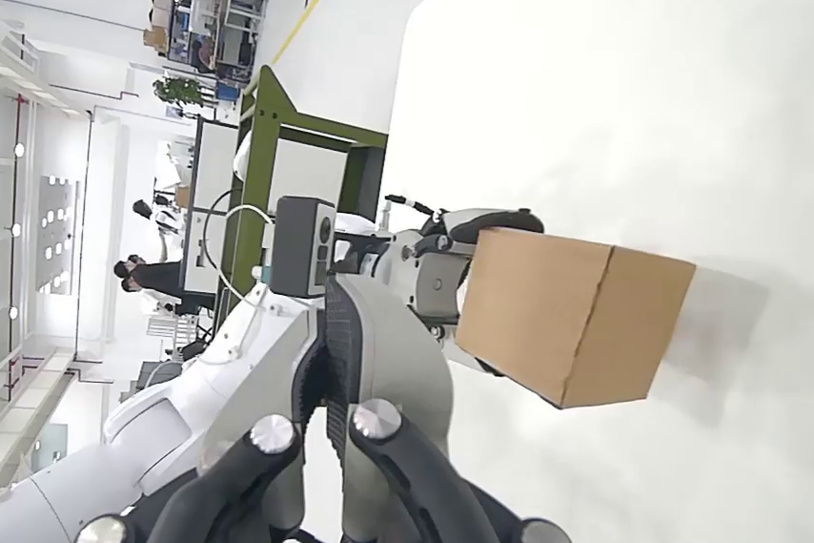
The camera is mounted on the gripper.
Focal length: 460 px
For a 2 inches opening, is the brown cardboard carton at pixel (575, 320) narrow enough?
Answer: No
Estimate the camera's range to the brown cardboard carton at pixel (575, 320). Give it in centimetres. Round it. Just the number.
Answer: 21
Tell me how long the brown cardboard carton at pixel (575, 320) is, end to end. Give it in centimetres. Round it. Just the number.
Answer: 11
